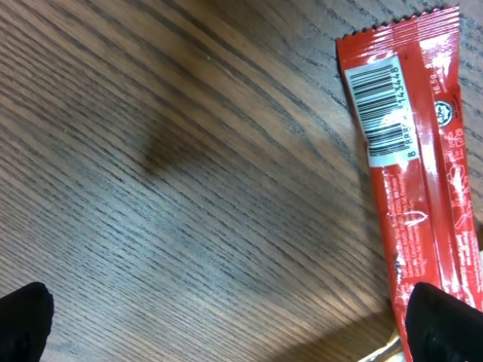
Question: If the arm reached for the image centre instead of the white barcode, which way would it be off from the white barcode, right or left?
Answer: Left

Question: Suppose the white barcode gets flicked horizontally so it crosses the whole picture before leaving. Does it go left or right?
Answer: Left

